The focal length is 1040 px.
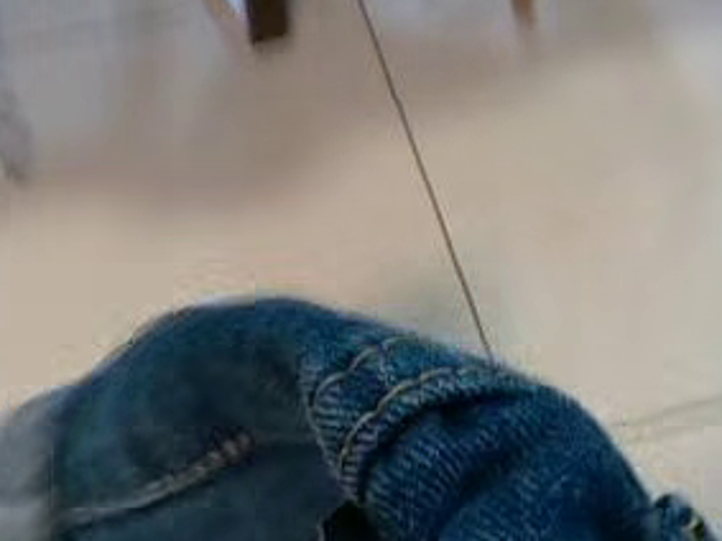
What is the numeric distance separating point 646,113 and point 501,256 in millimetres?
219

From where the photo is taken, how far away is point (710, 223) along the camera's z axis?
95.8 centimetres

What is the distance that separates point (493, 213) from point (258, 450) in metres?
0.843

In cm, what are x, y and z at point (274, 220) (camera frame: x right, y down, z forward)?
(-7.9, -4.3, 95.8)

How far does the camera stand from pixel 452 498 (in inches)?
3.70

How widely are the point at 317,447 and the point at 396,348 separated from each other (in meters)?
0.020

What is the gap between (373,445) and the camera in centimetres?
10.0

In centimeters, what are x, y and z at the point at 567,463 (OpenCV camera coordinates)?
(2.0, 1.8, 9.9)

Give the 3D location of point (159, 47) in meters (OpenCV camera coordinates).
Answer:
(-0.202, -0.221, 1.073)

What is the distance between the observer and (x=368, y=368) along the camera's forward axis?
0.349ft

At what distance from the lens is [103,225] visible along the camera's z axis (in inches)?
37.56

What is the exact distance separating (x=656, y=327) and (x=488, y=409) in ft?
2.750

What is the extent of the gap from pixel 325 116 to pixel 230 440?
0.902m

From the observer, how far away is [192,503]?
0.481 feet

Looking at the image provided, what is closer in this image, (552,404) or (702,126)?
(552,404)

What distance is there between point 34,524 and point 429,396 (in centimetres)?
8.8

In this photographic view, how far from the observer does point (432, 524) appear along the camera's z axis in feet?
0.304

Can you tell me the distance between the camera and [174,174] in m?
0.985

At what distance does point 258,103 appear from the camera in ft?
3.387
